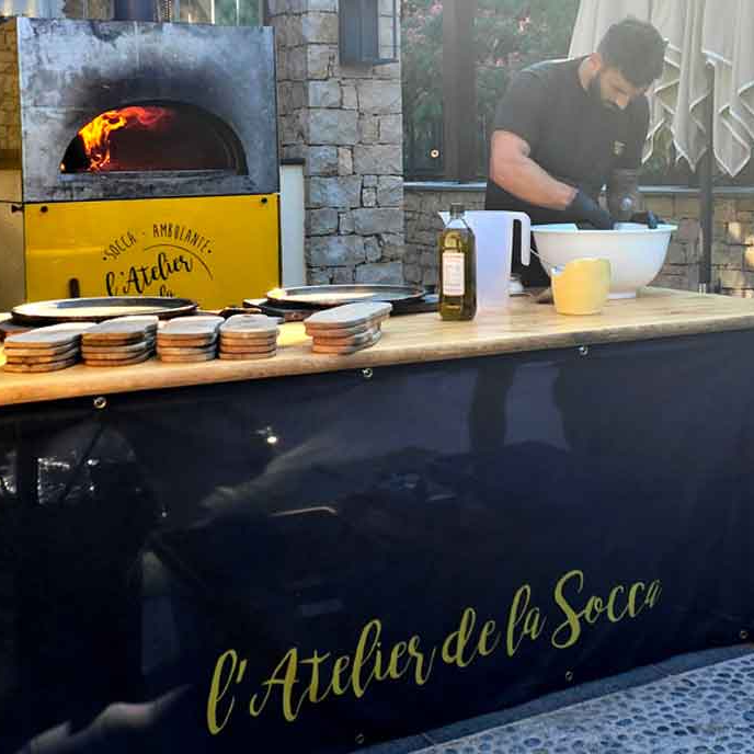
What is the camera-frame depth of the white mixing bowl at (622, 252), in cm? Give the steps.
Opposite edges: (531, 231), (676, 229)
Actual size across the line of sight ≈ 36.0 cm
Size in pixels = sqrt((676 - 531)^2 + (231 - 229)^2) = 145 px
Focal length ≈ 1290 px
Distance from the camera = focal length * actual size / size in pixels = 1290 * 36.0 / 145 = 320.3 cm
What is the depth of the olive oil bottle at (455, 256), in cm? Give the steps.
Opposite edges: (458, 205), (457, 321)
Actual size across the line of sight ≈ 25.7 cm
Size in pixels = sqrt((458 - 457)^2 + (321 - 205)^2) = 116 px
Distance from the camera = focal length * actual size / size in pixels = 1290 * 25.7 / 116 = 285.8 cm
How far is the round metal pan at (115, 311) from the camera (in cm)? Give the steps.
Opposite edges: (10, 313), (198, 305)
Actual size across the line of sight ≈ 40.5 cm
Size in pixels = sqrt((198 - 10)^2 + (313 - 305)^2) = 188 px
Distance from the camera = focal length * actual size / size in pixels = 1290 * 40.5 / 188 = 277.9 cm
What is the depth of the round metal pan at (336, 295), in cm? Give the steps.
Opposite edges: (266, 299), (425, 294)
Actual size across the line of sight ≈ 37.7 cm
Size in pixels = sqrt((425 - 266)^2 + (299 - 294)^2) = 159 px
Distance from the camera = focal length * actual size / size in pixels = 1290 * 37.7 / 159 = 305.9 cm
